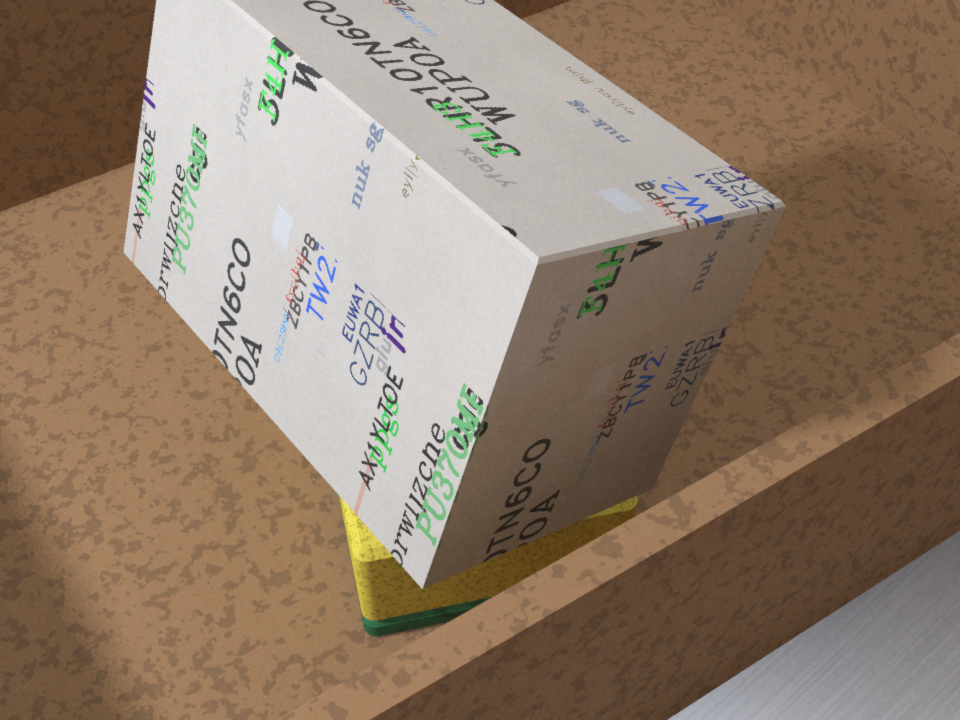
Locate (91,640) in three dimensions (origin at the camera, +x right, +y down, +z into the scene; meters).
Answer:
(-0.091, 0.066, 0.296)

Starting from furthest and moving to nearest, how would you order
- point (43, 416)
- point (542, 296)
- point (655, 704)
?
point (43, 416) > point (655, 704) > point (542, 296)

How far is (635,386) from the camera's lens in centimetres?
24.7

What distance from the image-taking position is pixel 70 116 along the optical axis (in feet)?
1.297

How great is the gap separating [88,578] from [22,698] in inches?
1.30

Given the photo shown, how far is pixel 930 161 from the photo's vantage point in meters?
0.415

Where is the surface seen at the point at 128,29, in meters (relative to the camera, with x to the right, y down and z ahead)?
(-0.107, -0.101, 0.388)

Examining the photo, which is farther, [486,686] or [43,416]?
[43,416]

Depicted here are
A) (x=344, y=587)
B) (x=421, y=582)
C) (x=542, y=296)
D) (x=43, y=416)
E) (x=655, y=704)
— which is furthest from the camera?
(x=43, y=416)

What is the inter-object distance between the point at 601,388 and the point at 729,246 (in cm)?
3.6

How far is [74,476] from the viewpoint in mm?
330

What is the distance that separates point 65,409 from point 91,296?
0.145 feet

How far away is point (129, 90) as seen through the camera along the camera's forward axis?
40.1 cm

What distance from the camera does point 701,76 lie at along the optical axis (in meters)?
0.449

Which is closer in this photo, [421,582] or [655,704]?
[421,582]

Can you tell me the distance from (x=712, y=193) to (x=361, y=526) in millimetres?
105

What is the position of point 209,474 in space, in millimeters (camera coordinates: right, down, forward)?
(-70, 30, 330)

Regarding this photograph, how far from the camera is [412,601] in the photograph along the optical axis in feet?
0.944

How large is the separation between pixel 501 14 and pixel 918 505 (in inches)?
5.72

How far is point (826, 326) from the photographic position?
1.193 feet

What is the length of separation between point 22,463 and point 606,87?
0.182 metres

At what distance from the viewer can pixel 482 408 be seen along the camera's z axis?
0.216 meters

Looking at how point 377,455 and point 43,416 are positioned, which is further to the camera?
point 43,416
